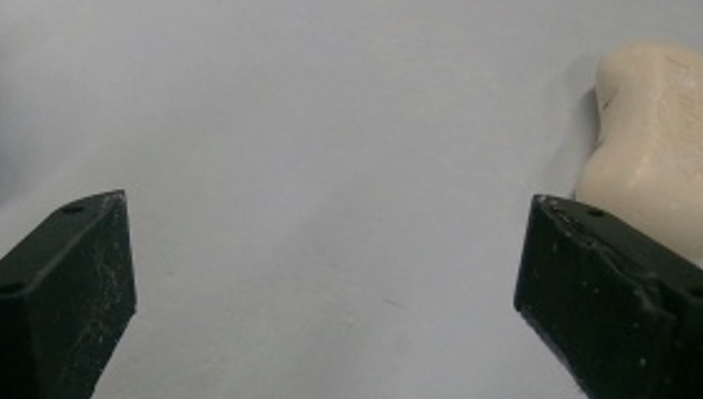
> Say the depth of the soap. Write None for anything that's not in the picture.
20.2 cm
> i need the depth for the point at (x=352, y=128)
22.1 cm
